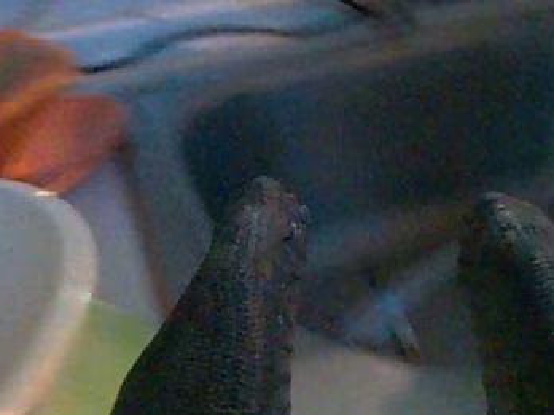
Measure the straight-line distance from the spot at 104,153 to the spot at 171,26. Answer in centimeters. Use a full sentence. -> The Euclidean distance from the spot at 104,153 to the spot at 171,26 measures 21.4 centimeters.
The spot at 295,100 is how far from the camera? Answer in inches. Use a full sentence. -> The z-distance from the camera to the spot at 295,100 is 17.9 inches.
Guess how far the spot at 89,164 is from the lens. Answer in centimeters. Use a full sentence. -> The camera sees the spot at 89,164 at a depth of 33.6 centimeters.
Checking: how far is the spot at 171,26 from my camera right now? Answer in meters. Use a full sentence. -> In camera coordinates, the spot at 171,26 has a depth of 0.522 meters.
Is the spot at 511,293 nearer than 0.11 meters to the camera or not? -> Yes
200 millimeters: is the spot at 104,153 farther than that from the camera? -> Yes
